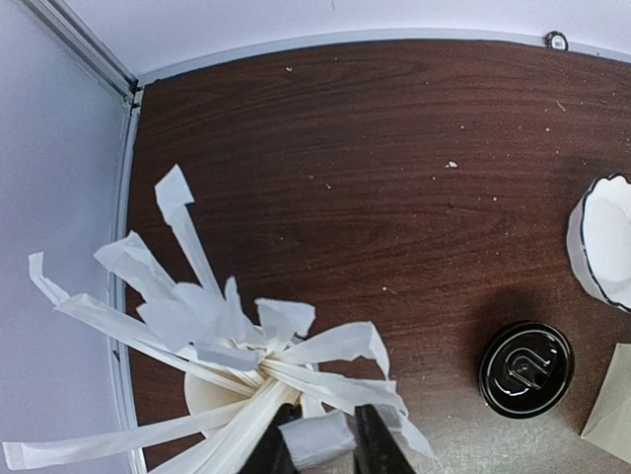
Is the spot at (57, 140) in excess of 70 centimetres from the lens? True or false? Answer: False.
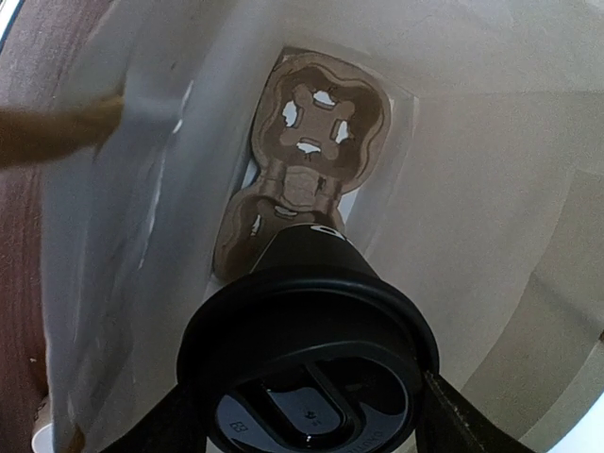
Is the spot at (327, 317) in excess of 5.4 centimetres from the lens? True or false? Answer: True.
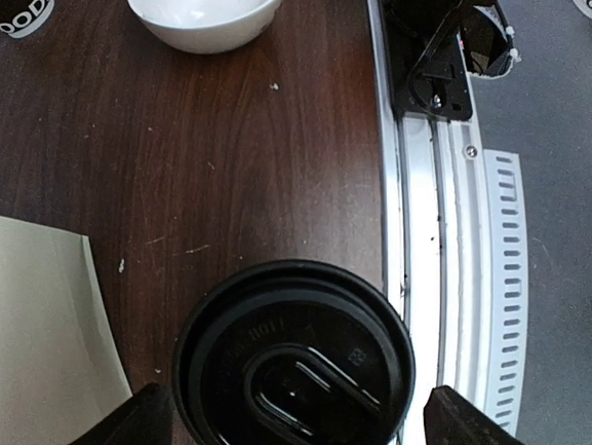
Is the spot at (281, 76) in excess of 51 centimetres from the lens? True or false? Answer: False.
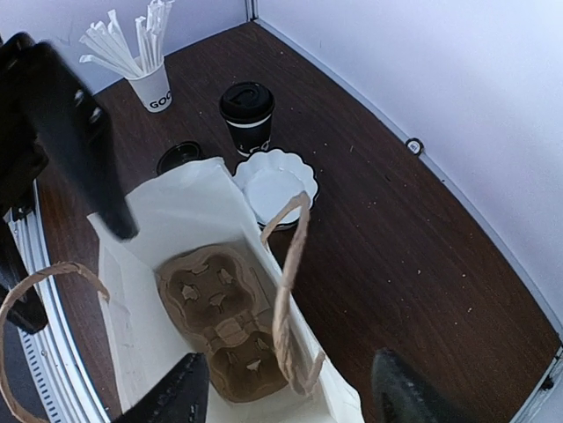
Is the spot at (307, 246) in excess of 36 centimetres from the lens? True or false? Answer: True.
